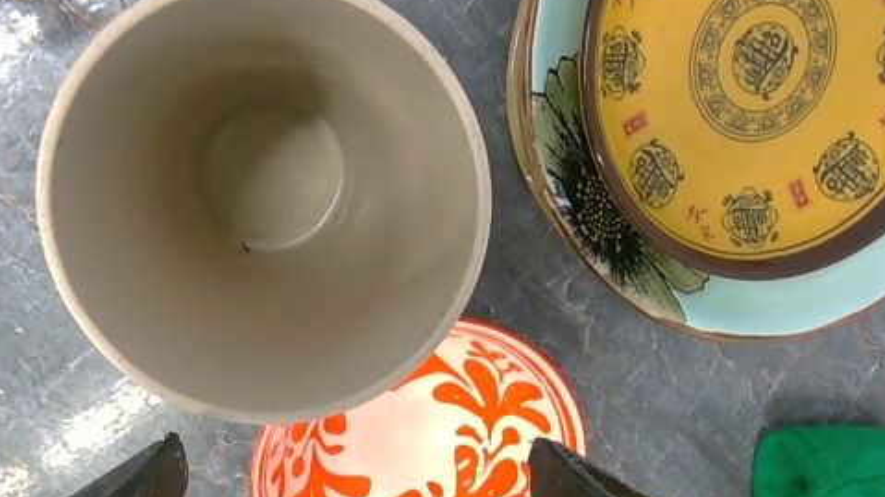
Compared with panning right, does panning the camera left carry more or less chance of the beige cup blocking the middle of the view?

more

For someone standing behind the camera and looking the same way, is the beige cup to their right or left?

left

